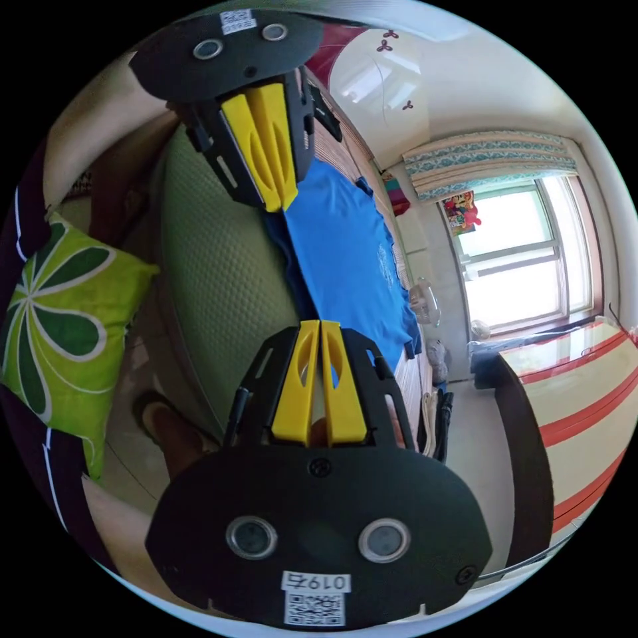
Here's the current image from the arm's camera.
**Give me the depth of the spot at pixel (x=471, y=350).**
~2213 mm

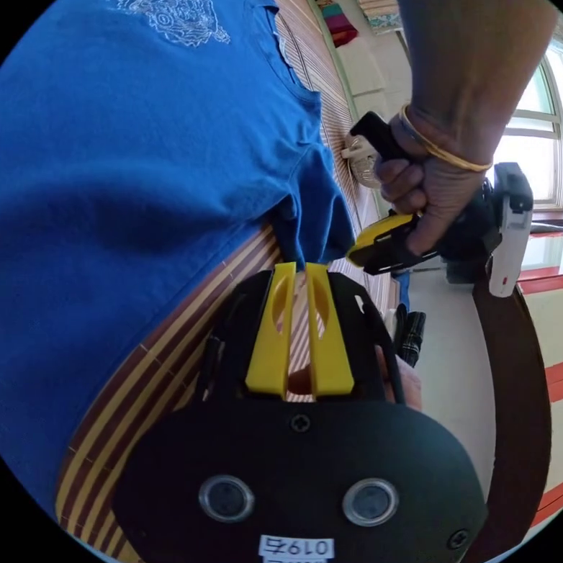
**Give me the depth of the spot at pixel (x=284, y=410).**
~51 mm

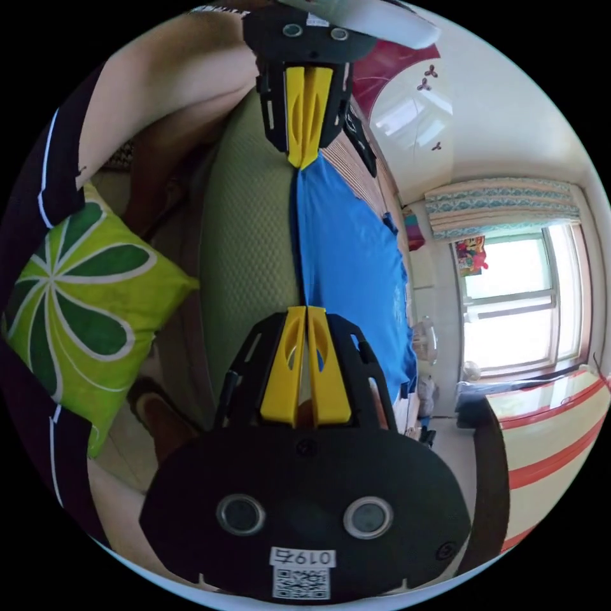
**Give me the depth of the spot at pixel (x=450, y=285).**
~2289 mm

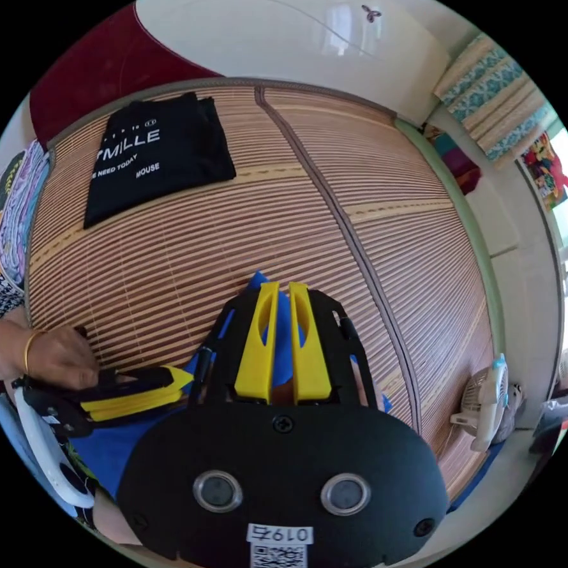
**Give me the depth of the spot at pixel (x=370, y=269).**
~484 mm

